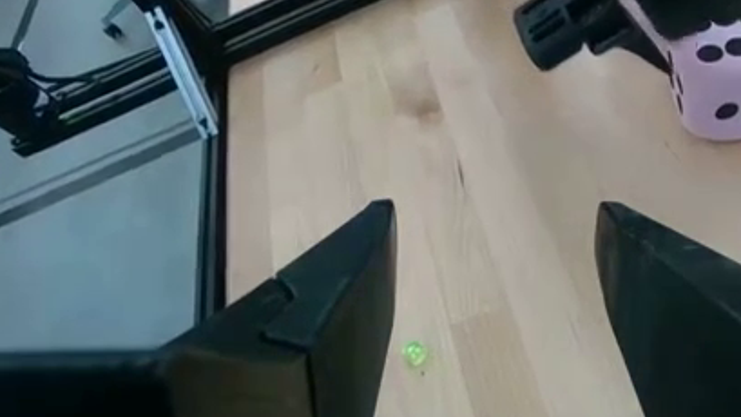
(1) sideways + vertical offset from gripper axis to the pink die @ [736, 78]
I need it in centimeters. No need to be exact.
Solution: right: 18 / down: 5
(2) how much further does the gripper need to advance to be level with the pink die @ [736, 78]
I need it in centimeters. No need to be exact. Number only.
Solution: 29
